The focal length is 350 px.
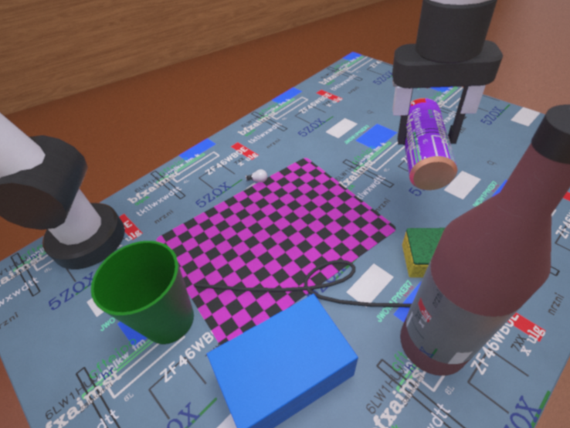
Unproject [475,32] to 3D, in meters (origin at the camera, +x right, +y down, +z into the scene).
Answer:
(0.177, -0.169, 0.325)

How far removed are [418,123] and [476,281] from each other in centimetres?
25.7

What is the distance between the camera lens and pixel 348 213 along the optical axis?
54.4 cm

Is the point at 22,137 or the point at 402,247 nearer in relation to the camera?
the point at 22,137

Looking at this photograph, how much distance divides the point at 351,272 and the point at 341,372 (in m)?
0.148

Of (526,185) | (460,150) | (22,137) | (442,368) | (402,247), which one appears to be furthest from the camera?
(460,150)

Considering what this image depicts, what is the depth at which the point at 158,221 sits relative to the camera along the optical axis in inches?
22.27

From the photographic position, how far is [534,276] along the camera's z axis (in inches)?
9.28

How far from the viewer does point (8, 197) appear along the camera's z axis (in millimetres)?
408

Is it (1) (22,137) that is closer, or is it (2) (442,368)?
(2) (442,368)

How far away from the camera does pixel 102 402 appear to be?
387 millimetres

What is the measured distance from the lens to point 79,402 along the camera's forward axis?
15.32 inches

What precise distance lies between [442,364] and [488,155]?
1.351 feet

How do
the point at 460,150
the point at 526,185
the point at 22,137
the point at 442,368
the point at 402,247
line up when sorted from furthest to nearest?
the point at 460,150
the point at 402,247
the point at 22,137
the point at 442,368
the point at 526,185

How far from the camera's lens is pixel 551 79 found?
87.16 inches

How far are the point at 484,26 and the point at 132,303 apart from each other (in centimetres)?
47.8

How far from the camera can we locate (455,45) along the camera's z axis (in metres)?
0.334

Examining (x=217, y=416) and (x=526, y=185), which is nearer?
(x=526, y=185)

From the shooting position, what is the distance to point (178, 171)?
0.645 meters

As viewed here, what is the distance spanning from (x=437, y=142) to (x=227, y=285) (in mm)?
323

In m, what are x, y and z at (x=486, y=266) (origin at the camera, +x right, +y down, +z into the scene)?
(0.140, 0.036, 0.239)

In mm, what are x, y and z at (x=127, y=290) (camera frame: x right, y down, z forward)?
(-189, 92, 412)

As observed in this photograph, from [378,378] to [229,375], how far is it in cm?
16.7
